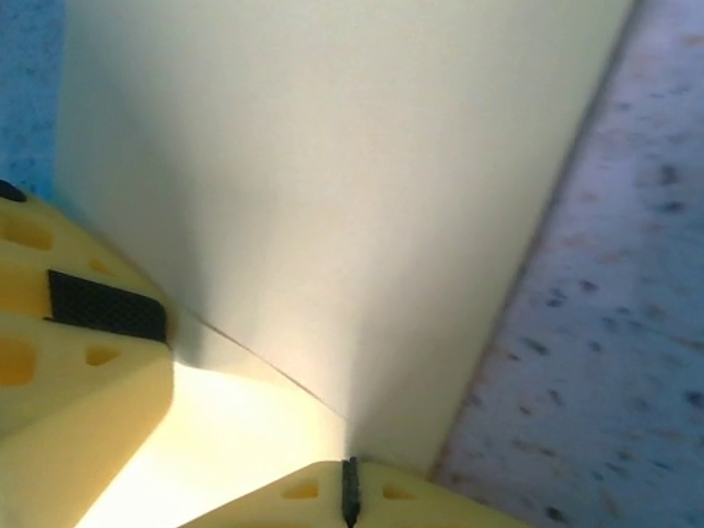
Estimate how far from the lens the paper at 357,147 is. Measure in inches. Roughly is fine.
3 inches
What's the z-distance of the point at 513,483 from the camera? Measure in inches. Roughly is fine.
3 inches
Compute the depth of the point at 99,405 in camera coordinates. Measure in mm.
81 millimetres
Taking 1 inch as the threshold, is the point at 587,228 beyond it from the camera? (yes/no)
yes
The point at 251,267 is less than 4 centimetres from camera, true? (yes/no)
no
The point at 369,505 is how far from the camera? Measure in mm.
73 millimetres
